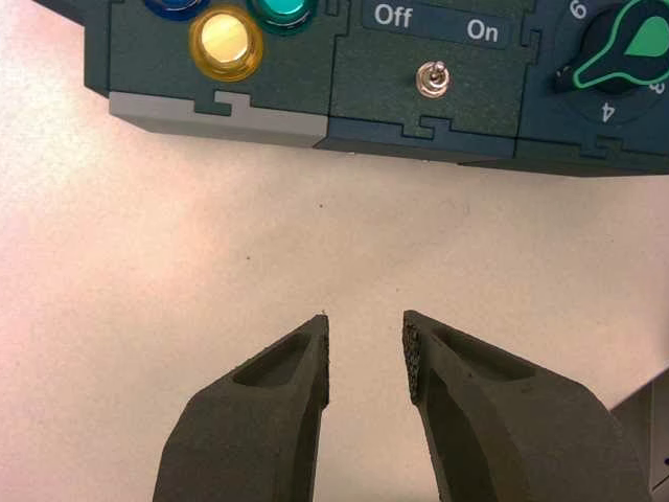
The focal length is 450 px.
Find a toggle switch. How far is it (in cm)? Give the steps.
Pixel: (433, 77)
Edges: (432, 61), (432, 98)
Apparent span = 98 - 61 = 37 px
True span: about 1.8 cm
Depth = focal length * true span / apparent span = 450 * 1.8 / 37 = 21.9 cm
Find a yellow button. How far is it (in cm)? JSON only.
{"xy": [224, 39], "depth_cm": 20.0}
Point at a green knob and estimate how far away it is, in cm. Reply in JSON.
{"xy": [631, 47], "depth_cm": 21.9}
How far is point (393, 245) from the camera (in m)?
0.323
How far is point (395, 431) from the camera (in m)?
0.346
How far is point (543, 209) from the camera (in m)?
0.338
